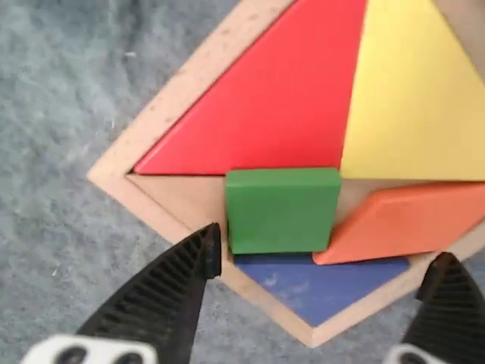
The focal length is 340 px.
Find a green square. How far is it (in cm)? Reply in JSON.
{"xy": [282, 210], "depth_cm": 12.1}
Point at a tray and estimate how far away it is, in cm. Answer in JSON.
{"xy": [183, 84], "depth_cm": 10.9}
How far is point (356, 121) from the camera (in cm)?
11.4
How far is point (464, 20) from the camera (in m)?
0.102
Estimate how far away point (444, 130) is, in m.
0.116
